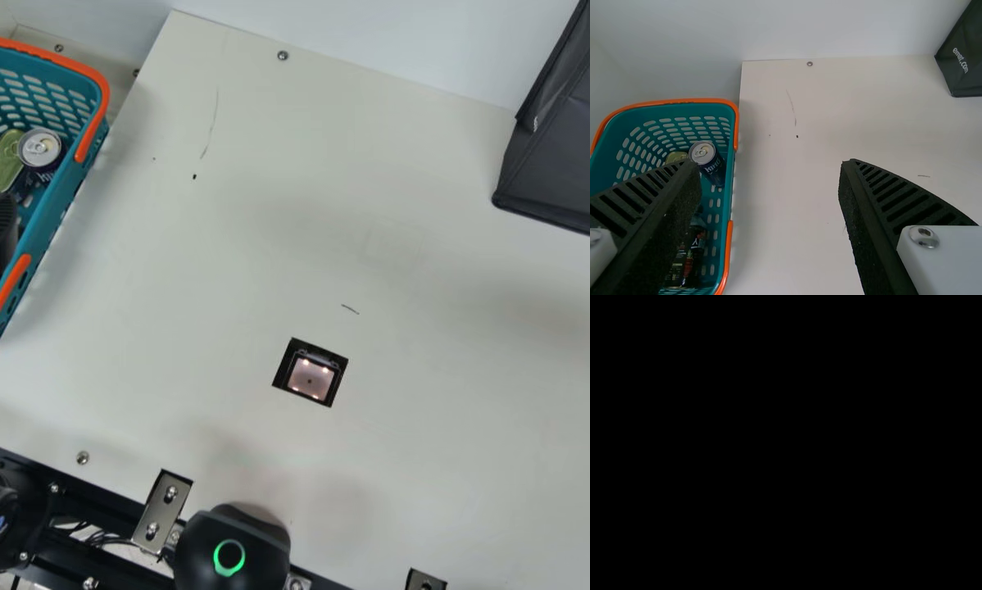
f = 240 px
Pixel (787,132) to the coffee bottle near (695,249), how far (centimetres)? Reply in plain English. ~30.6cm
How far does the camera sit from pixel (610,265) (centimetres)? Reply in plain English. It's roughly 6.3cm from the lens.
Distance of the coffee bottle near (695,249) from the lens (centimetres)? Reply in plain English. Estimated at 48.8cm.
